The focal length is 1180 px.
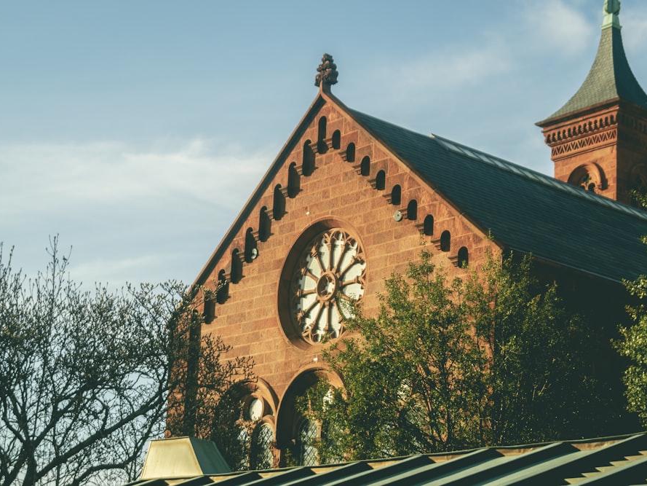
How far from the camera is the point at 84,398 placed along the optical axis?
34081 mm

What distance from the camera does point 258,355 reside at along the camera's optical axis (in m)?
39.5

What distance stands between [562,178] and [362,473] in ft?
168

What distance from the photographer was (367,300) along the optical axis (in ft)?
118

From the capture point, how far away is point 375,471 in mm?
15462

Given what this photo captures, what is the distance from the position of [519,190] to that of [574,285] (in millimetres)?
8428

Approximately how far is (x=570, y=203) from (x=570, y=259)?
10318mm

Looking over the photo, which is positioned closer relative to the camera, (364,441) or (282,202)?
(364,441)

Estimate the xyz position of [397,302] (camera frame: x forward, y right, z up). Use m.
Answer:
(29.29, 1.83, -1.48)

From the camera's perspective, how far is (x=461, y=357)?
92.9 feet

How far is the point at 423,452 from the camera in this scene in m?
27.7

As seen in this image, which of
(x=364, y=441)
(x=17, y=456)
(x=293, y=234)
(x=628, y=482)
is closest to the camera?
(x=628, y=482)

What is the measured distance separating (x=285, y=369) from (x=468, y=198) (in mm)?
8221

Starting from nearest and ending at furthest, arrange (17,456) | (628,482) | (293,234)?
(628,482), (17,456), (293,234)

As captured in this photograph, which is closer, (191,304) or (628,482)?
(628,482)

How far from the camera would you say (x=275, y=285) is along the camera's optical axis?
39.8 m

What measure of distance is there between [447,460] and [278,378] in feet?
74.5

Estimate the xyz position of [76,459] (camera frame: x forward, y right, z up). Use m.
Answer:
(33.80, -7.08, -6.19)

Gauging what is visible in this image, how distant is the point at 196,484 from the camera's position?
59.6ft

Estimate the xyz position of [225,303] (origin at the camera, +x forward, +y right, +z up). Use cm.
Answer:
(4142, -342, -212)

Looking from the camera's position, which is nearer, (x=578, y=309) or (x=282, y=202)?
(x=578, y=309)

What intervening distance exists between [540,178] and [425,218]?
43.5 feet

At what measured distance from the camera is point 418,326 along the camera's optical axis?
2882 cm
